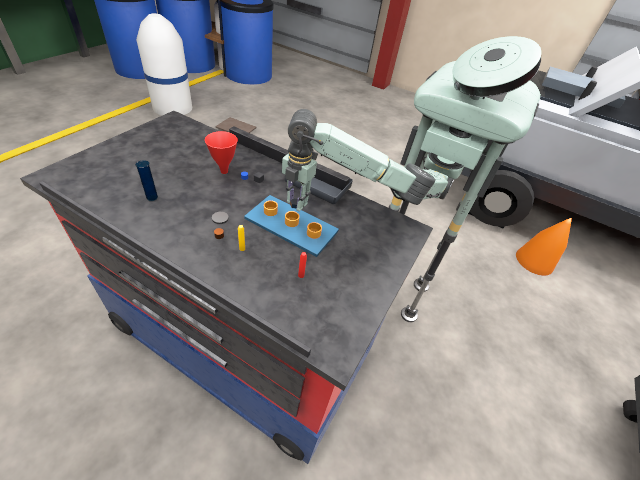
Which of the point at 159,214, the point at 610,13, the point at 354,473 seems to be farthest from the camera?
the point at 610,13

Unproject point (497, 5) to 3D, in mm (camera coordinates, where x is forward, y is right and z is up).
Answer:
(3441, 1736, 2293)

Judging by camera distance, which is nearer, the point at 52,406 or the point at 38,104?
the point at 52,406

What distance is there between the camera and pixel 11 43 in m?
3.36

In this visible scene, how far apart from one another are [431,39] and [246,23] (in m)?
2.01

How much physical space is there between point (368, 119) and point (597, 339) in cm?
271.2

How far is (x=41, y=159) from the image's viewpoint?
2651mm

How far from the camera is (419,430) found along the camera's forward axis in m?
1.62

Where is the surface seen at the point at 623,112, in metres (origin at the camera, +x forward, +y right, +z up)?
(2.277, 1.964, 0.825)

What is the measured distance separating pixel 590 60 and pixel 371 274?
3723mm

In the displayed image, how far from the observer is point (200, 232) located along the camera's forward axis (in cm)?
109.1

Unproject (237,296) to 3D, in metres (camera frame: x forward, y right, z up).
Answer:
(0.946, -0.222, -0.152)

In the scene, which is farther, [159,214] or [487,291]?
[487,291]

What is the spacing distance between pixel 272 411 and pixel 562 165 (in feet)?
7.67

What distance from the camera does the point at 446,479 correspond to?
1.50 m

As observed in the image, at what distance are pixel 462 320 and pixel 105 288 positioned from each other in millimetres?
1871

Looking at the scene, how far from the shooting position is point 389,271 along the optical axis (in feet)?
3.51

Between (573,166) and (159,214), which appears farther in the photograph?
(573,166)

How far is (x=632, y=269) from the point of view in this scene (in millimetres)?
2554

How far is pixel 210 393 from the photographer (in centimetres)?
160.4

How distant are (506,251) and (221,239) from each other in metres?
2.20

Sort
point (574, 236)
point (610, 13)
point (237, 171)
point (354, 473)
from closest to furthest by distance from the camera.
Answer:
point (237, 171) → point (354, 473) → point (574, 236) → point (610, 13)

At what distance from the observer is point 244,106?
359.0cm
